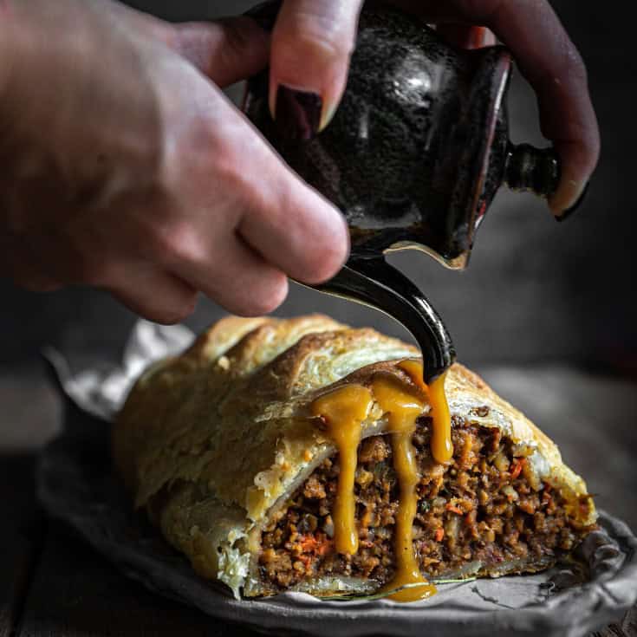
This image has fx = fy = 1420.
* **camera range to the food on plate:** 44.1cm
* **the ground meat filling at 444,519 distance from lens:** 46.4cm
